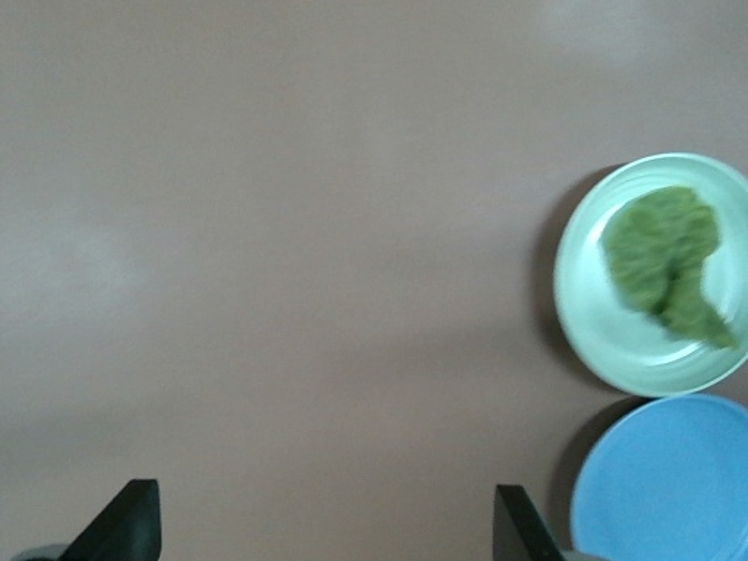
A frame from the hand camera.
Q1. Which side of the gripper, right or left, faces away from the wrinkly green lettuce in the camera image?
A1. Left

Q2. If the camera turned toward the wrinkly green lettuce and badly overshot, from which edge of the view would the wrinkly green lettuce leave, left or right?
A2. Left

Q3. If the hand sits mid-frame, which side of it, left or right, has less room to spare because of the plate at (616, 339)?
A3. Right

